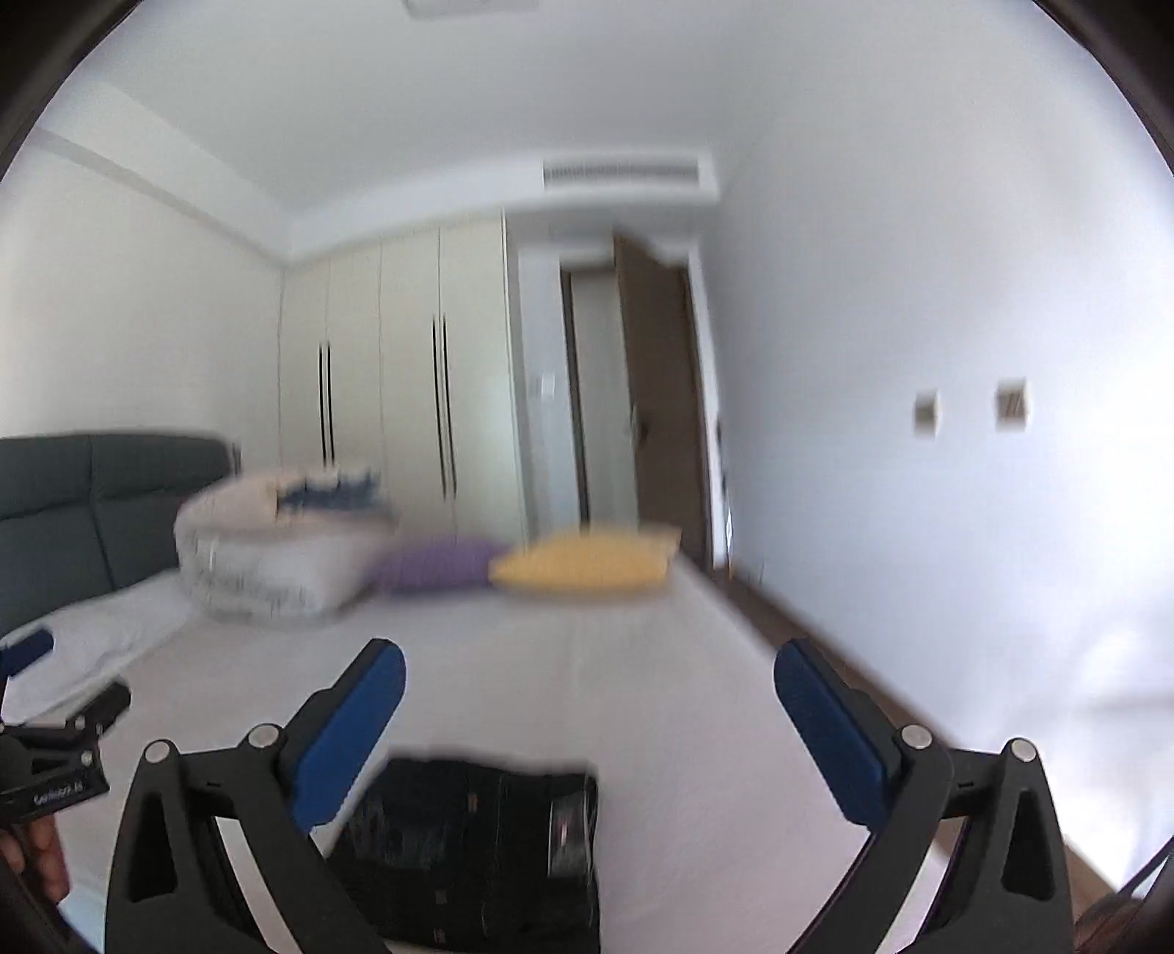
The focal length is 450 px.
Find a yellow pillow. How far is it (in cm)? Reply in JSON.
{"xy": [593, 558], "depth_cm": 103.5}
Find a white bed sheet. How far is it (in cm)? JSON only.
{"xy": [723, 842], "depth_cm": 30.3}
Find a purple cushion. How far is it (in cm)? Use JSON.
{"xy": [442, 564], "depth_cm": 115.8}
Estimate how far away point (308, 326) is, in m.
2.42
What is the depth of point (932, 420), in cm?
107.0
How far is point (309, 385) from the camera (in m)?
2.48
